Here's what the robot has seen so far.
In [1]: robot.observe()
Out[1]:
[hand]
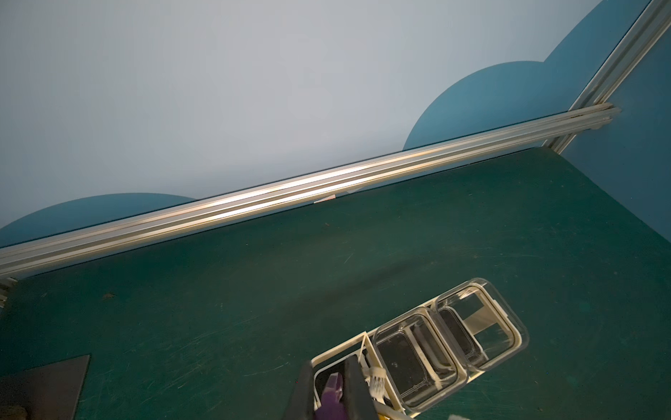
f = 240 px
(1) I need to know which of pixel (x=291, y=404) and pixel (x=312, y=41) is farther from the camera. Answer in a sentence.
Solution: When pixel (x=291, y=404) and pixel (x=312, y=41) are compared by camera distance, the farther is pixel (x=312, y=41).
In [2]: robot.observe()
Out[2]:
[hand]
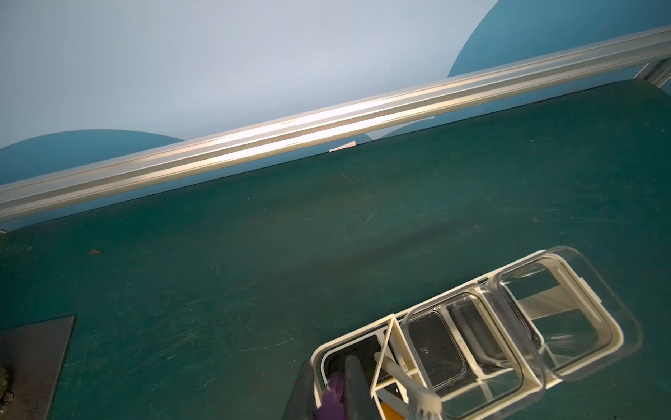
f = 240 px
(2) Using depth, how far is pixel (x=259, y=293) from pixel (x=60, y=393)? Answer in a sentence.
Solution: The real-world distance between pixel (x=259, y=293) and pixel (x=60, y=393) is approximately 24.1 cm.
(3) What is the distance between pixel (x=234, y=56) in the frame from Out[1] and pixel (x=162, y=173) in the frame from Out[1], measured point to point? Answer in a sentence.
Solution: The distance separating pixel (x=234, y=56) in the frame from Out[1] and pixel (x=162, y=173) in the frame from Out[1] is roughly 19.3 cm.
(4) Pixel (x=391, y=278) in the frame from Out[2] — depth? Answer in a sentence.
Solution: Looking through the camera, pixel (x=391, y=278) in the frame from Out[2] is about 29.8 cm away.
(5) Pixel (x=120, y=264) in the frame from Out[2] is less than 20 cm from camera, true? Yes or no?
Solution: no
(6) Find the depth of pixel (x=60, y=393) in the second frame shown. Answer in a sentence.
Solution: Pixel (x=60, y=393) in the second frame shown appears at a camera distance of 24.6 cm.
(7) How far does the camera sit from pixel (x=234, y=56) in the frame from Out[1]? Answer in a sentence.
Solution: Pixel (x=234, y=56) in the frame from Out[1] is at a depth of 28.4 cm.
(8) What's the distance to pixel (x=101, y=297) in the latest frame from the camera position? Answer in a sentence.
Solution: The camera sees pixel (x=101, y=297) in the latest frame at a depth of 29.8 cm.
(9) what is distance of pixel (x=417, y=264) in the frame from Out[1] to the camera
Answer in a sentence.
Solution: The image puts pixel (x=417, y=264) in the frame from Out[1] at a depth of 40.6 cm.
